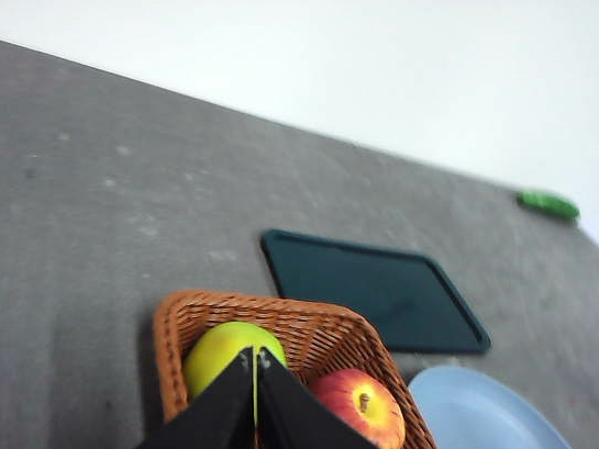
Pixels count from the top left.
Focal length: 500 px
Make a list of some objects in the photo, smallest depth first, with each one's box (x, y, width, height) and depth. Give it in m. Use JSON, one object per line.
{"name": "green apple", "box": [184, 322, 102, 77], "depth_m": 0.327}
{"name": "dark green tray", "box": [262, 229, 228, 124], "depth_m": 0.601}

